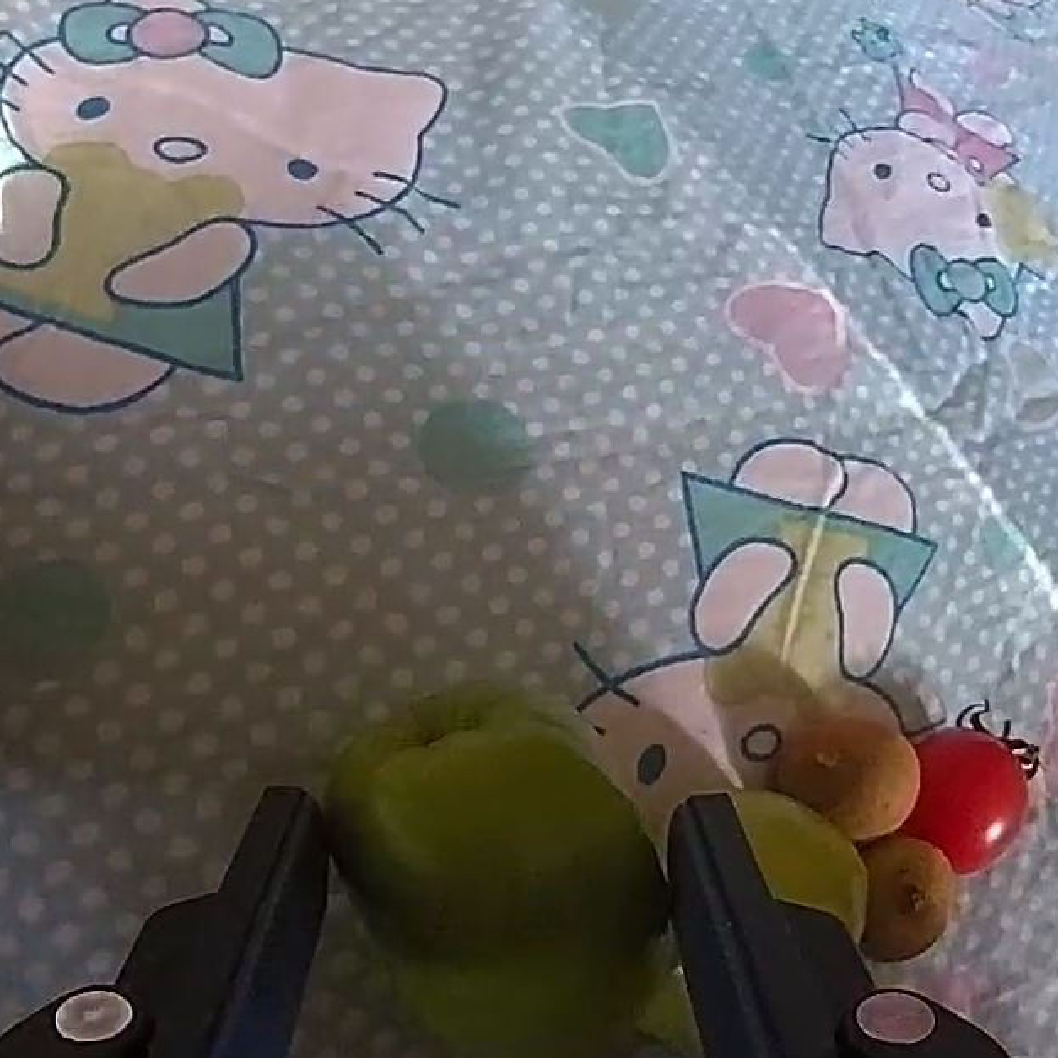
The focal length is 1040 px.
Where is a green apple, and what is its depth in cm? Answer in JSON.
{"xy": [505, 874], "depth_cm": 12.1}
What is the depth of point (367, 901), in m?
0.127
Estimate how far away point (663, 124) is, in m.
0.240
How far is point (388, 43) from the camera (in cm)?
21.9
